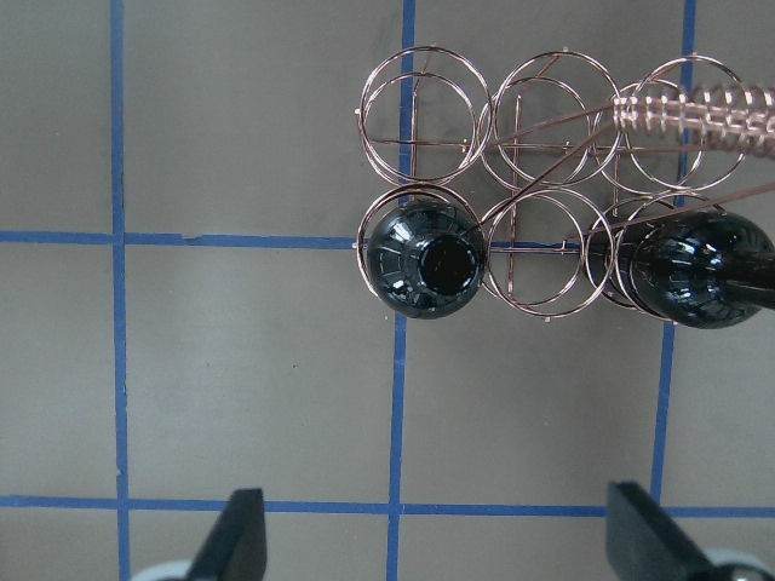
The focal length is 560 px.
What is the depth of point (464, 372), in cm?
49.6
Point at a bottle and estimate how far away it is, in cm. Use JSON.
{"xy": [426, 254], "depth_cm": 23.0}
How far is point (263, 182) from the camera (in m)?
0.476
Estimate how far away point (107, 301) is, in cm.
48.3
